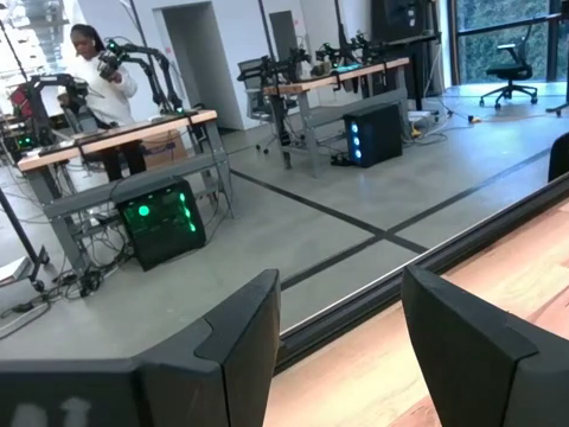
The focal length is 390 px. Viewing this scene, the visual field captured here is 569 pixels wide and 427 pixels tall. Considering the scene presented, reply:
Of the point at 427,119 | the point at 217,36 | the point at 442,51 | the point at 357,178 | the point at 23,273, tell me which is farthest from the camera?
the point at 217,36

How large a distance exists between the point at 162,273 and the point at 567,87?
458.7 cm

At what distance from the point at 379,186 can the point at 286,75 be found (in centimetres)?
140.8

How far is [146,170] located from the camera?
2.93 metres

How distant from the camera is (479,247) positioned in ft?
1.39

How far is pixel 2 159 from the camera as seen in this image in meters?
2.74

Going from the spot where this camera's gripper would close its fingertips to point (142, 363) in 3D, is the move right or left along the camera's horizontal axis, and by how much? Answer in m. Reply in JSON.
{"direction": "left", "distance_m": 0.029}

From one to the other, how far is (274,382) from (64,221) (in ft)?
8.44

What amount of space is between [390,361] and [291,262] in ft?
6.48

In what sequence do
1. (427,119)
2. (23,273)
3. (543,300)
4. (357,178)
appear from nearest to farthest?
1. (543,300)
2. (23,273)
3. (357,178)
4. (427,119)

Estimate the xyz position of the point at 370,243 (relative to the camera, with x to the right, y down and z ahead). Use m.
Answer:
(0.515, 0.181, 2.271)

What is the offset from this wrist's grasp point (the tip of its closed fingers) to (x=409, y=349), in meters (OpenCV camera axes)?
(0.090, 0.094, 0.208)

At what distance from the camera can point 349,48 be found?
371.2cm

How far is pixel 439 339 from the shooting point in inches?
3.17

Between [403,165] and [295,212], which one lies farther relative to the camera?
[403,165]

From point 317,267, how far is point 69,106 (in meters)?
1.98

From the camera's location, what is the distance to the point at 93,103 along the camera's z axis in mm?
2891

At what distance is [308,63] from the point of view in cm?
364.8

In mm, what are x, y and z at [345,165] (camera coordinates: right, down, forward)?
(607, -473, 3775)

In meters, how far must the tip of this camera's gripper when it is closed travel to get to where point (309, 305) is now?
1.79

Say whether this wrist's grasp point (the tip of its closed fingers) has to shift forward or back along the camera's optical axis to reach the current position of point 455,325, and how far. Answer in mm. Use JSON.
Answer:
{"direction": "back", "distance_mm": 36}

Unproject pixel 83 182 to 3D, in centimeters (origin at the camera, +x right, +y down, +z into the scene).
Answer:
(-145.6, -22.8, 285.5)

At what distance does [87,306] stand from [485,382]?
264.1cm

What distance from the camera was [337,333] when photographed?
35.0cm

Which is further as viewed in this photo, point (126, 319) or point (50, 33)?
point (50, 33)

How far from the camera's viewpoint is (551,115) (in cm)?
386.2
